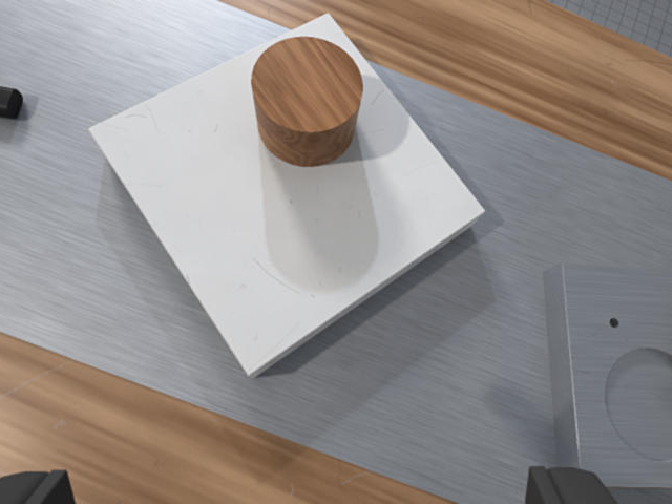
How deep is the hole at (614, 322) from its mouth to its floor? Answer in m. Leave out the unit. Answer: 0.005
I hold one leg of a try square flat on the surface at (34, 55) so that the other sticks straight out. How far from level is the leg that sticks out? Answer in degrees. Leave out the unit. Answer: 90
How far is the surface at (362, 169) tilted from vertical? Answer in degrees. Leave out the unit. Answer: 90
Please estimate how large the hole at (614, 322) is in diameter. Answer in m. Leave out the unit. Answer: 0.005
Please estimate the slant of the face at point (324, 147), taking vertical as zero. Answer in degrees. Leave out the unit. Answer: 0
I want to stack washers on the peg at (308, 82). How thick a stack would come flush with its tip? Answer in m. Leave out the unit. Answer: 0.032
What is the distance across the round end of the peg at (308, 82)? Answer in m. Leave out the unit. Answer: 0.047
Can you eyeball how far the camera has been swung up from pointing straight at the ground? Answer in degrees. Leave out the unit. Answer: 17
